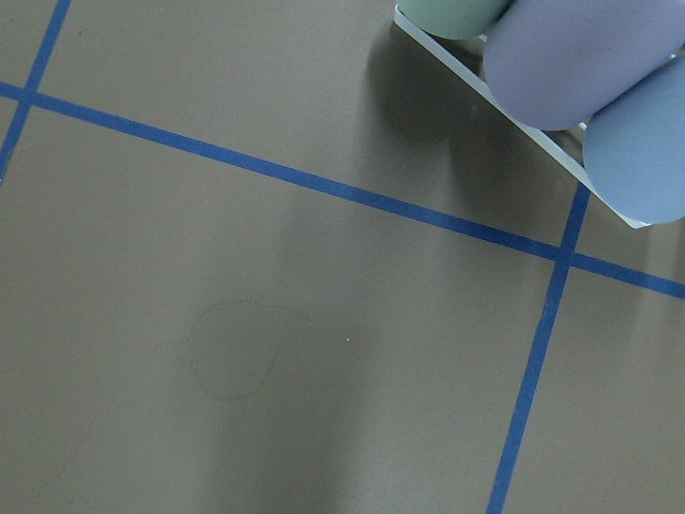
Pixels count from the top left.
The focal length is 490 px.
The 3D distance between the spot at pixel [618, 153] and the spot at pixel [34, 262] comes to 384 mm.
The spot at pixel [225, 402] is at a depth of 341 mm.
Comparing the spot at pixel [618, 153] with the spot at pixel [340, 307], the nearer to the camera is the spot at pixel [618, 153].
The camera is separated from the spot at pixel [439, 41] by 348 mm.
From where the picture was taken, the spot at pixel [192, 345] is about 345 mm away.
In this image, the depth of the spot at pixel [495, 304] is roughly 343 mm.
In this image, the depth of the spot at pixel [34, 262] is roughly 352 mm.
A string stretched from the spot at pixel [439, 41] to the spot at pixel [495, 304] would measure 189 mm.
